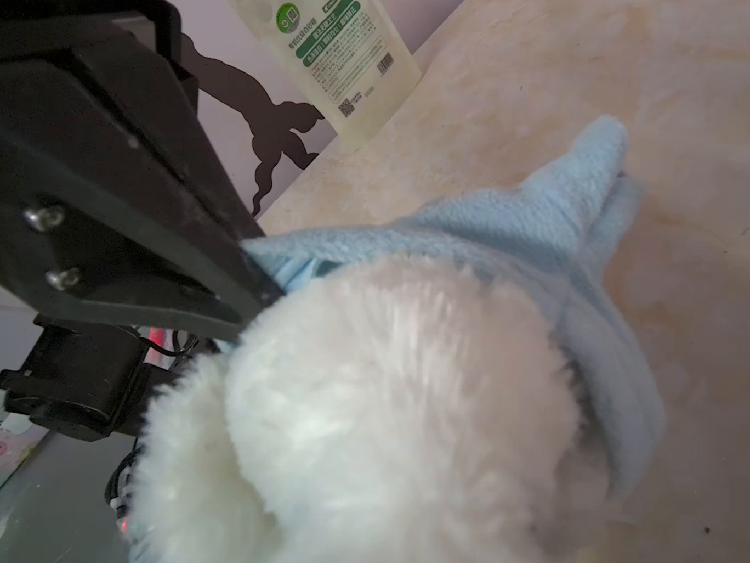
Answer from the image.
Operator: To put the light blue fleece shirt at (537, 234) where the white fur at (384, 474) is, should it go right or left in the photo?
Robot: left
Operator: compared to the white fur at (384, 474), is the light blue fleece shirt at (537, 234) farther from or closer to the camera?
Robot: farther
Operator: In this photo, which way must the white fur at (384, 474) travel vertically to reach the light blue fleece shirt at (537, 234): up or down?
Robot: up
